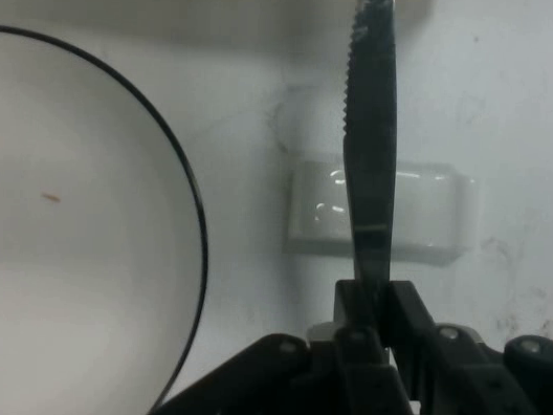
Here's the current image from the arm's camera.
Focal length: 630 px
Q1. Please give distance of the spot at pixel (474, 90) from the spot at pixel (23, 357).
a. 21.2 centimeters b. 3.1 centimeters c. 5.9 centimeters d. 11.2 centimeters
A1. a

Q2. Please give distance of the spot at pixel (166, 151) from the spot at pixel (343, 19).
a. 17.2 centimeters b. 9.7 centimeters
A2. b

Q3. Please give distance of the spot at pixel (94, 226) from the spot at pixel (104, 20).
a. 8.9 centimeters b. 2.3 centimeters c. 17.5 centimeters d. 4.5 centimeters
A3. a

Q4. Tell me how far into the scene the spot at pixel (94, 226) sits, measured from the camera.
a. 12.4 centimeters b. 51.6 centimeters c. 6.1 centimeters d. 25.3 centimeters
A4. d

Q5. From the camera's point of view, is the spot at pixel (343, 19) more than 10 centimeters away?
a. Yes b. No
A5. a

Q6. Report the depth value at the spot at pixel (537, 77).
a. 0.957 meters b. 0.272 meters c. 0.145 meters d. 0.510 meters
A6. b

